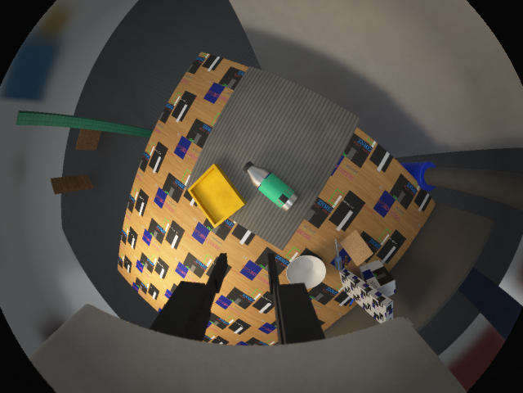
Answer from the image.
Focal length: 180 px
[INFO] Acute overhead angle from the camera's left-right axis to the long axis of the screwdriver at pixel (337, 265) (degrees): 76°
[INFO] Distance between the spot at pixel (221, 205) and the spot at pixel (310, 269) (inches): 13 in
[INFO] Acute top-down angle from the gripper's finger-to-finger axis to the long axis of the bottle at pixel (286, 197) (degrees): 40°
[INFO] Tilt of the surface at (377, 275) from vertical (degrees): 0°
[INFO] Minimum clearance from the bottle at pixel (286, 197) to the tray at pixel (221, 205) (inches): 2 in
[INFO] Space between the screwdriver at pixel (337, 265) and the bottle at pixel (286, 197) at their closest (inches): 6 in
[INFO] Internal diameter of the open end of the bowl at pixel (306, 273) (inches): 4 in
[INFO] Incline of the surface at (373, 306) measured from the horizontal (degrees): 70°
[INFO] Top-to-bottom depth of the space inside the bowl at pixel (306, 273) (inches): 2 in
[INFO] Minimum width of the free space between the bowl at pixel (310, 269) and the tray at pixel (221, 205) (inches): 8 in
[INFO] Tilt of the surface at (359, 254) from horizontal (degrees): 16°
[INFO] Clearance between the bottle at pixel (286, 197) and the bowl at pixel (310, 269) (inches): 5 in
